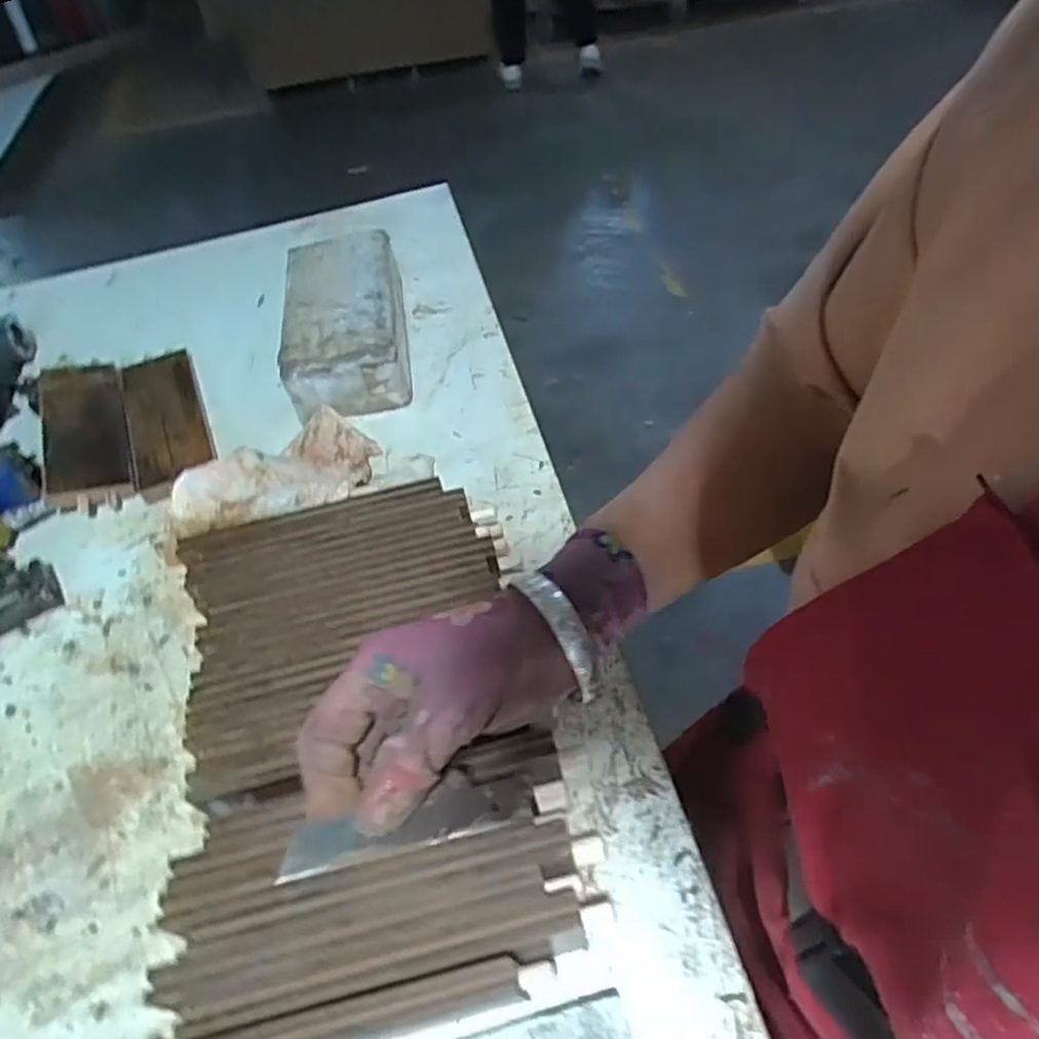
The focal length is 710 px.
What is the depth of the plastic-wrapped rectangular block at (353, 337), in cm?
67.0
